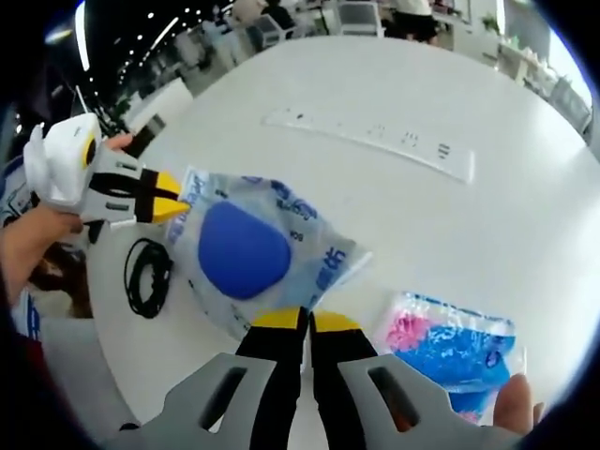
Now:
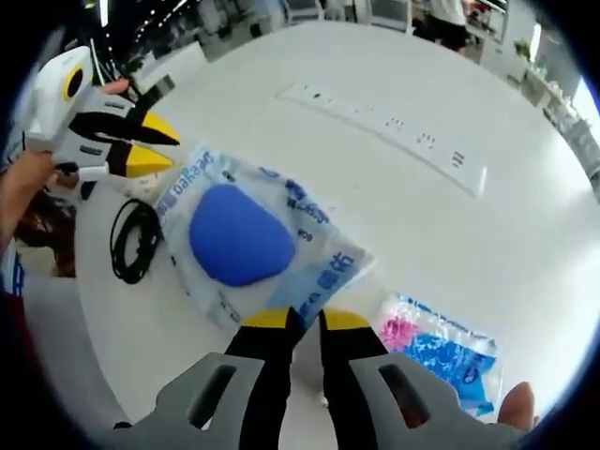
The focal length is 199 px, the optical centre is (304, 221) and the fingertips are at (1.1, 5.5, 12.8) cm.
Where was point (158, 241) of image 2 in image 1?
[171, 275]
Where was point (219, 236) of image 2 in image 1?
[226, 254]
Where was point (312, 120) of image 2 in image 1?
[298, 140]
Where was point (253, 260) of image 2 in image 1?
[255, 270]
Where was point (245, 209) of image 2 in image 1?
[240, 222]
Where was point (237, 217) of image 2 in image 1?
[238, 233]
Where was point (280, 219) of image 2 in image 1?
[272, 224]
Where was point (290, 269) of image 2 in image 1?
[289, 273]
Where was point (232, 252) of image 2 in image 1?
[238, 267]
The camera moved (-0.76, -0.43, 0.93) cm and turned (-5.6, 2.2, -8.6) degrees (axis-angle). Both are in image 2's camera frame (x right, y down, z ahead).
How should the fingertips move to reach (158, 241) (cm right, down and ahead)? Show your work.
Same point in image 1: (171, 275)
Lens distortion: too large to triangulate
Depth by eye ≈ 18.5 cm
Right of the camera ≈ -16.8 cm
Down from the camera ≈ 2.4 cm
Offset = (right, down, depth) - fingertips = (-16.8, 2.4, 18.5) - (1.1, 5.5, 12.8) = (-17.9, -3.1, 5.7) cm
Between the fingers? no
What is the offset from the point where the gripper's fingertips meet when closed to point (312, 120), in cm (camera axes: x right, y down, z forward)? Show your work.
Same point in image 1: (298, 140)
Lens distortion: small
Corrected for the turn = (298, 140) rotated by (5.6, -2.2, 8.6) degrees = (304, 116)
Parallax in x = 304 - 312 = -8 px, too small to triangulate
Depth by eye ≈ 21.4 cm
Right of the camera ≈ 1.0 cm
Down from the camera ≈ -11.9 cm
Offset = (right, down, depth) - fingertips = (1.0, -11.9, 21.4) - (1.1, 5.5, 12.8) = (-0.1, -17.4, 8.6) cm
Between the fingers? no
